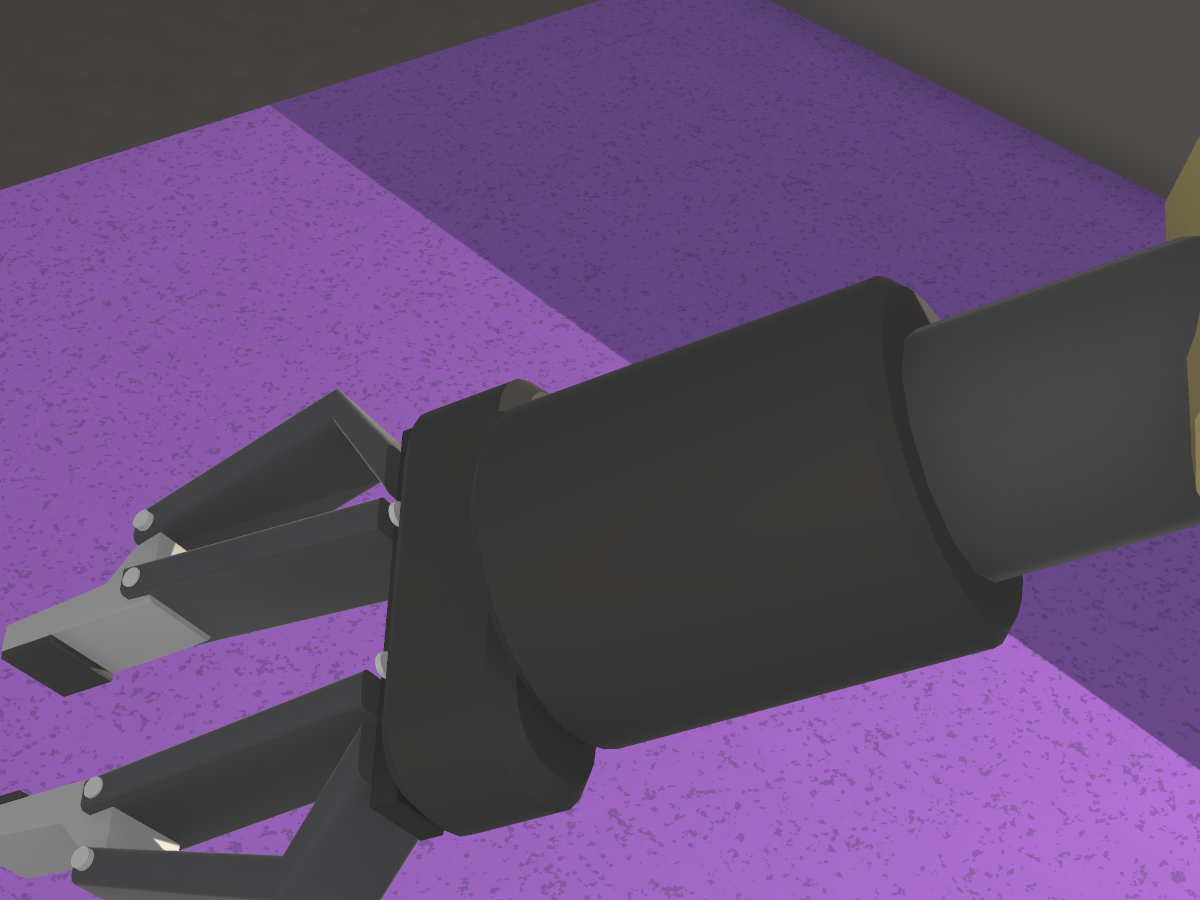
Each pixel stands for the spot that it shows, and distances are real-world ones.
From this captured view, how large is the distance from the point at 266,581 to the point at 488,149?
36.85 inches

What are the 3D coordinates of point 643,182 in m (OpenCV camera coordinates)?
(0.029, -0.176, 1.282)

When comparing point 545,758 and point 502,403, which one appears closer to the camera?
point 545,758

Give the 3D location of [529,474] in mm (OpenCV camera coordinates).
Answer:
(-12, 4, 339)

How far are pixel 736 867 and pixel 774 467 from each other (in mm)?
533

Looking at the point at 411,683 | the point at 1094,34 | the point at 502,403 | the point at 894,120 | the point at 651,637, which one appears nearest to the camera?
the point at 651,637

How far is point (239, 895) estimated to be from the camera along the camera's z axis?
0.353 metres

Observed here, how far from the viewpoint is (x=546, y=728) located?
1.138 feet

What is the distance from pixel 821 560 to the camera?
31.4 cm

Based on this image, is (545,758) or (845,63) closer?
(545,758)

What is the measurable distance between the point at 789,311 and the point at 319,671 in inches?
23.92

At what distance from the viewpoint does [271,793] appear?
0.385 meters

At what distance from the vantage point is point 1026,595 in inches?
37.85

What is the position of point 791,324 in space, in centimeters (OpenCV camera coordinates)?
(3.2, -2.1, 32.9)

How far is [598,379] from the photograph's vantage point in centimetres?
35.3

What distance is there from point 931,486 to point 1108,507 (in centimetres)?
2.8

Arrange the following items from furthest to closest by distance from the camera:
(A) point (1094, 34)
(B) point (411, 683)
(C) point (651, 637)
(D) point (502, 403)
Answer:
1. (A) point (1094, 34)
2. (D) point (502, 403)
3. (B) point (411, 683)
4. (C) point (651, 637)

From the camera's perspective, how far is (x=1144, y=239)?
123.8cm

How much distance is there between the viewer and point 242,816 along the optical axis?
1.285ft

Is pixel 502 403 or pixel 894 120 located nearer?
pixel 502 403

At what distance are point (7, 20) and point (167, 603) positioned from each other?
3127mm

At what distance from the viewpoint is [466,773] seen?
1.120 feet

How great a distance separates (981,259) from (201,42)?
2.306m
